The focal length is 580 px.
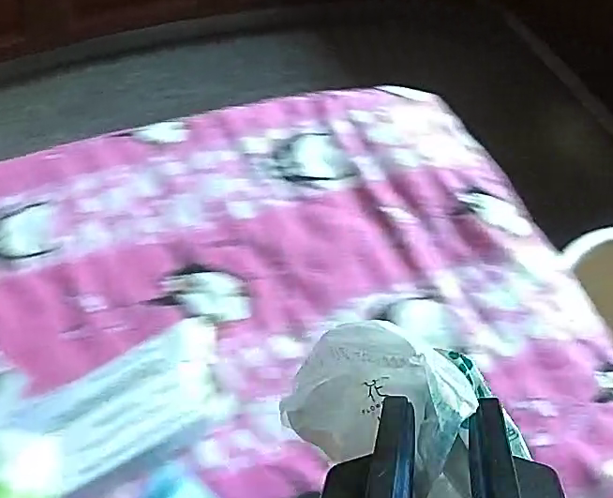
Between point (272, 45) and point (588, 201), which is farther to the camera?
point (272, 45)

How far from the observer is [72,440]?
236 mm

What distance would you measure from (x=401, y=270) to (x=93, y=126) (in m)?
0.995

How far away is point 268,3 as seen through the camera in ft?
4.277

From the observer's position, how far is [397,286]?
0.319 m

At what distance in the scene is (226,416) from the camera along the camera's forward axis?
270mm

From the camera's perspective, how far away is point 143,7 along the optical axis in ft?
3.904

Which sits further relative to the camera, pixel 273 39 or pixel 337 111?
pixel 273 39

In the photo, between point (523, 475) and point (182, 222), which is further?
point (182, 222)

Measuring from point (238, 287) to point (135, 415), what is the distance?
0.095 meters

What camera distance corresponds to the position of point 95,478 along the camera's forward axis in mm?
229

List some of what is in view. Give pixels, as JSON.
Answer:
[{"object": "crumpled wrapper", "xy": [372, 389]}]

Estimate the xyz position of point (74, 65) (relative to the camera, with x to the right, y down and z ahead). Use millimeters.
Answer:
(-554, -419, 1223)

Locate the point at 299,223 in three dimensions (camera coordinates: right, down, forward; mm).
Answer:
(-4, -15, 342)

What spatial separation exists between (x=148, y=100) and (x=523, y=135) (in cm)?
84.0

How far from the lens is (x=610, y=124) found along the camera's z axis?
124.6 centimetres

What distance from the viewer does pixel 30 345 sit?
28.2 cm

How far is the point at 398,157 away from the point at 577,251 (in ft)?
0.631
